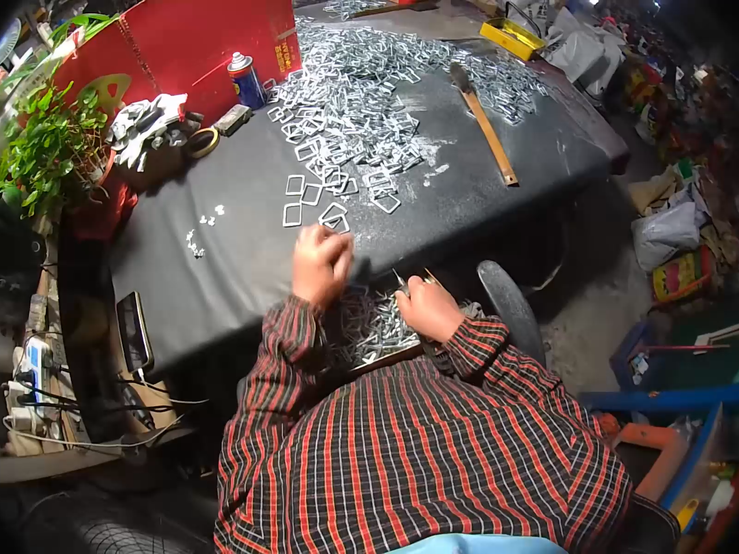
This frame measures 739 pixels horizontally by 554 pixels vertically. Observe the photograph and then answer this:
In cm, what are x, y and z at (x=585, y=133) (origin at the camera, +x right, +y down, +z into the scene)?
(71.2, -47.3, 64.5)

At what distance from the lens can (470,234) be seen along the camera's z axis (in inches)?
46.52

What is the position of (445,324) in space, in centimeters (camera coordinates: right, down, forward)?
(10.7, 6.8, 38.8)

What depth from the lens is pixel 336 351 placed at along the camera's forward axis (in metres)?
0.509

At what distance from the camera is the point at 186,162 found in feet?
1.797

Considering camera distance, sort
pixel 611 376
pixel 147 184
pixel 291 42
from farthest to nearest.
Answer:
pixel 611 376
pixel 291 42
pixel 147 184

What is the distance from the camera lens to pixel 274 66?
0.573m

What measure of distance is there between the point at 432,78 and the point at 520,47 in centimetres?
52.5

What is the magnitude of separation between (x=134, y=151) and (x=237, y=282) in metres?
0.405

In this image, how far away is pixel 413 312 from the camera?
16.49 inches

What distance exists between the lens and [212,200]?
52.0 cm

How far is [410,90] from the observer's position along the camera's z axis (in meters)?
0.638

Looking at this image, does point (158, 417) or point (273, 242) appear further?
point (158, 417)

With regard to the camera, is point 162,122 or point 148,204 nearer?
point 162,122

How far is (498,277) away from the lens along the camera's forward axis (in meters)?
0.518

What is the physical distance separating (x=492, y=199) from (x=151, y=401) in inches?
39.16

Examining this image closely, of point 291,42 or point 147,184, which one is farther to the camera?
point 291,42

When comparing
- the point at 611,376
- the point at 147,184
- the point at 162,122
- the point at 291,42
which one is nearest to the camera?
the point at 162,122

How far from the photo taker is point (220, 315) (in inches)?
17.82

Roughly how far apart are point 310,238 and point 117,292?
488mm

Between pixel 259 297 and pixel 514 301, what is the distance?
47.4cm

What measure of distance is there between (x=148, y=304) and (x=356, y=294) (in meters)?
0.428

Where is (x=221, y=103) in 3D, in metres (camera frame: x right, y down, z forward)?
(-0.375, -0.439, 0.550)
